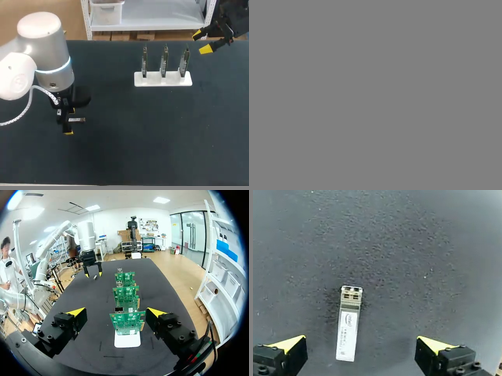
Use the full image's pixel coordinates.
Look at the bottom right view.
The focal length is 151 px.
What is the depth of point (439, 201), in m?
0.11
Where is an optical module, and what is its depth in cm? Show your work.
Position in the image: (350, 332)
Opposite edges: (338, 322), (358, 324)
Size in pixels = √((358 - 338)² + (324 - 322)²) = 20 px
Real size ≈ 1.3 cm
Depth = focal length × real size / size in pixels = 151 × 1.3 / 20 = 9.8 cm
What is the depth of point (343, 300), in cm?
9.9
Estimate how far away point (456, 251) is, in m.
0.11
